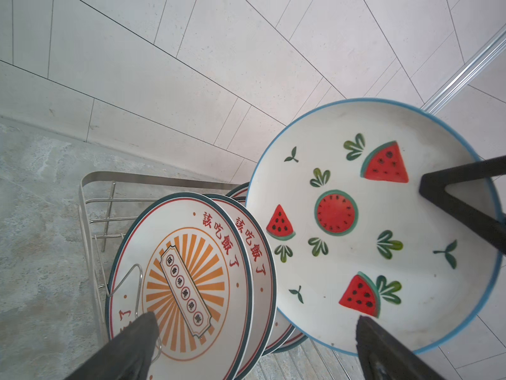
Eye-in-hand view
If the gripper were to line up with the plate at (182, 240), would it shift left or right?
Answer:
left
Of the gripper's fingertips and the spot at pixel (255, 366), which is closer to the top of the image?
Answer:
the gripper's fingertips
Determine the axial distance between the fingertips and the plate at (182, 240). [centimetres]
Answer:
12.4
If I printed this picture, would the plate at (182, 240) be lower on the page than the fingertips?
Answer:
no
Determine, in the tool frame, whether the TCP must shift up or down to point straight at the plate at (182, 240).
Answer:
down
